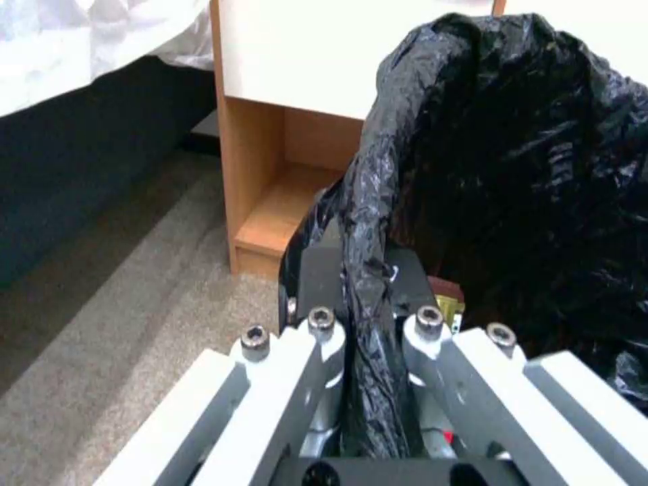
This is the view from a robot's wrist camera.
[request] Estimate the distance from the camera to the spot at pixel (468, 56). In metres, please.
[reply] about 0.133 m
[request] Guess how far the spot at pixel (347, 32) is from the lens. In metres, please.
[reply] about 0.425 m
[request] Work out how far the spot at pixel (10, 206) is from the camera's viewpoint. In metres, please.
[reply] about 0.335 m
[request] The spot at pixel (261, 115) or the spot at pixel (561, 164): which one is nearer the camera?
[reply] the spot at pixel (561, 164)
